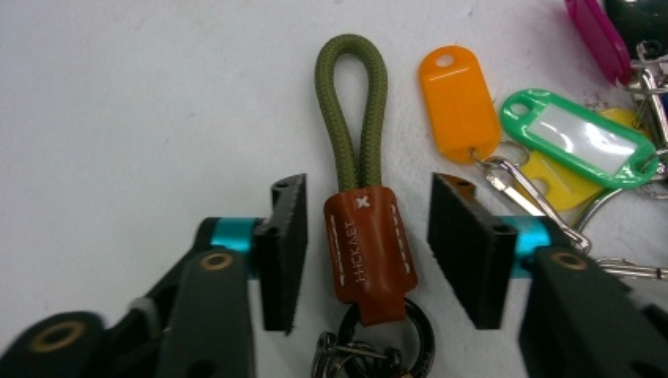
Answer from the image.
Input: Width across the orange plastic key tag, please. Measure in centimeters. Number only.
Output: 2.2
